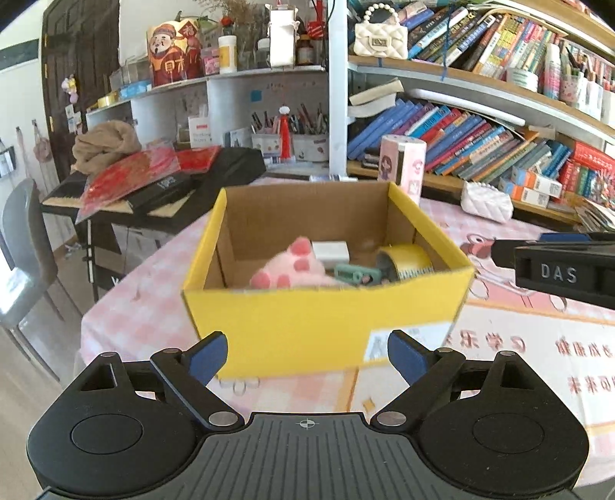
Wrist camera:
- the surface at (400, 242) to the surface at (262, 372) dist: 23.8 cm.
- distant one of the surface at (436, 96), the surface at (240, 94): The surface at (240, 94).
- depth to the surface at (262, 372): 25.6 cm.
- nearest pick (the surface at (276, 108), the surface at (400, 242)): The surface at (400, 242).
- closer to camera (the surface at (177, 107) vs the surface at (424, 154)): The surface at (424, 154).
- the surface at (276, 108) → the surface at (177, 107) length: 49.2 cm.
